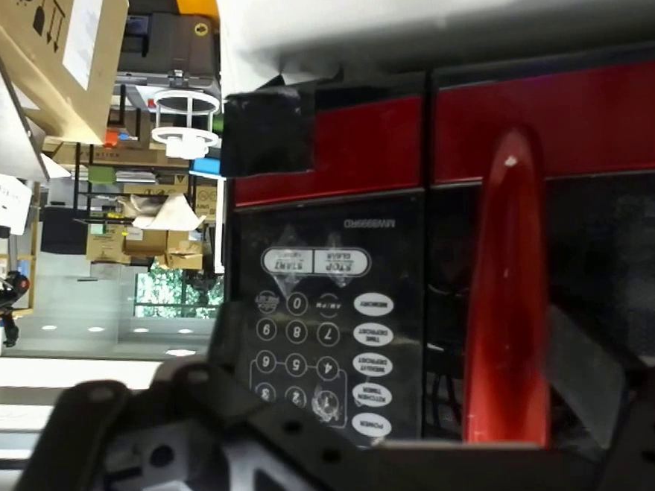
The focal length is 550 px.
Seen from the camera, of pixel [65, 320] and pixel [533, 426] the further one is pixel [65, 320].
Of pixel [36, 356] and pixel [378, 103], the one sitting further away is pixel [36, 356].
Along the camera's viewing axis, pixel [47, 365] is four hundred seventeen centimetres out.
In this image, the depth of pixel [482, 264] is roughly nineteen centimetres.
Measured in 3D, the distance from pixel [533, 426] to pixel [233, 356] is ten centimetres.
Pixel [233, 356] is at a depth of thirteen centimetres.
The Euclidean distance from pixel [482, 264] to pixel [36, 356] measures four hundred ninety-four centimetres.
